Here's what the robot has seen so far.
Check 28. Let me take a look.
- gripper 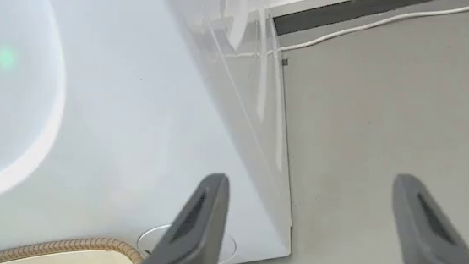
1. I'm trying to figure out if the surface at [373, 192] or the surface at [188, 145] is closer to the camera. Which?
the surface at [188, 145]
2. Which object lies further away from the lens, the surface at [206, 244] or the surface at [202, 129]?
the surface at [202, 129]
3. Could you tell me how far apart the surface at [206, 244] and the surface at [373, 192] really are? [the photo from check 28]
0.53 m
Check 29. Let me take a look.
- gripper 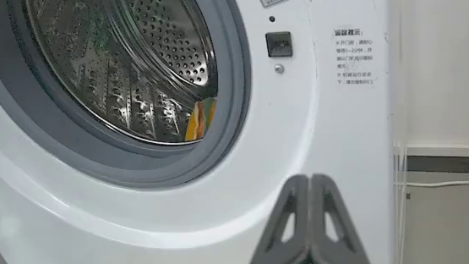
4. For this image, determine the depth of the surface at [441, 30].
0.78 m
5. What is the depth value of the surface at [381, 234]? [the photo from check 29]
0.40 m
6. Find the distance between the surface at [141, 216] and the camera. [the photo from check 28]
0.45 m
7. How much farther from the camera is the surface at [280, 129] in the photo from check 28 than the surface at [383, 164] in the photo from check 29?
0.28 m
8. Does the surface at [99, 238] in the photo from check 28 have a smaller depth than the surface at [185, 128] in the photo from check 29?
yes
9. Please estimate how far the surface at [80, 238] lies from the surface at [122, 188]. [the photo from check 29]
0.12 m
